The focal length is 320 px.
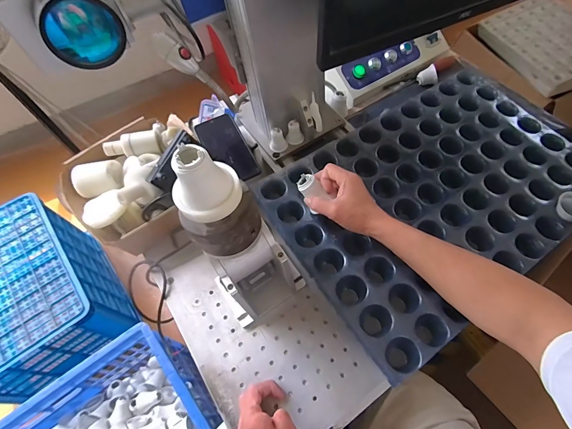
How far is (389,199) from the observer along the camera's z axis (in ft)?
1.78

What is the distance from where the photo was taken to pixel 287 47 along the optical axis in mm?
502

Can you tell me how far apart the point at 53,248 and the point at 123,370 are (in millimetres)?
495

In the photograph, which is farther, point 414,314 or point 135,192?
point 135,192

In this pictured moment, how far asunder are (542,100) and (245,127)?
1.46m

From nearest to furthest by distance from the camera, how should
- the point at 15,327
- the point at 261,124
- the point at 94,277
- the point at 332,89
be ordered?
the point at 261,124, the point at 332,89, the point at 15,327, the point at 94,277

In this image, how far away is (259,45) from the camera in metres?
0.48

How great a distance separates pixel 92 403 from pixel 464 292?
42.74 inches

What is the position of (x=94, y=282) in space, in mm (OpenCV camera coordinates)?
(-694, 249, 1289)

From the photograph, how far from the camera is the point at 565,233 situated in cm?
47.6

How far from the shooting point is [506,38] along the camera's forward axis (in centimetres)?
147.2

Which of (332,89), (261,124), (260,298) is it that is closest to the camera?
(260,298)

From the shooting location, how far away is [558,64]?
1.29 m

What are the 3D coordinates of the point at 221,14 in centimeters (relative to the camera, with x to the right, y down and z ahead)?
(-9.2, -29.7, 49.6)

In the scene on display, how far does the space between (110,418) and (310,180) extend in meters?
0.90

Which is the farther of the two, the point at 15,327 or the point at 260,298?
the point at 15,327

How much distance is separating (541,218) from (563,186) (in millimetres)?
85

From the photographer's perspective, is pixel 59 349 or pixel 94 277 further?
pixel 94 277

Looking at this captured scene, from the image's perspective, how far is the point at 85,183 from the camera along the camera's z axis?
1.980ft

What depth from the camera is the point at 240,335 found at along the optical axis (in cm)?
51.3

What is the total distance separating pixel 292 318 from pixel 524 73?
5.279ft

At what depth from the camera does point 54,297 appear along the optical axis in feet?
3.71

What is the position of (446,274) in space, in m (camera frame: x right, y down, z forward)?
(0.213, 0.079, 0.405)
